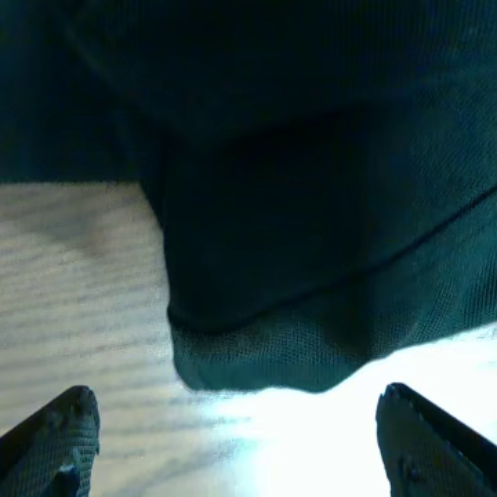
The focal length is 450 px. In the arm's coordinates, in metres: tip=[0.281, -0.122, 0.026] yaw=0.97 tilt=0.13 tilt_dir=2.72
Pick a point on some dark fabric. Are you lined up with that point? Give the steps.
Dark fabric: pixel (402, 153)
Where the gripper would land: (236, 348)
Error right in the picture ≈ 0.039 m
Error up in the picture ≈ 0.051 m
Picture right, in the arm's axes = (cos(yaw), sin(yaw)) = (cos(0.97), sin(0.97)) = (0.565, 0.825)
Picture up, in the arm's axes = (-sin(yaw), cos(yaw)) = (-0.825, 0.565)
Move = error right * picture right + error up * picture up = 0.039 * (0.565, 0.825) + 0.051 * (-0.825, 0.565) = (-0.020, 0.061) m
Goal = tip + move = (0.281, -0.122) + (-0.020, 0.061) = (0.261, -0.061) m
Length of the move = sqrt((-0.020)^2 + 0.061^2) = 0.064 m
Lined up (within 0.02 m)? 0.064 >= 0.02, so no
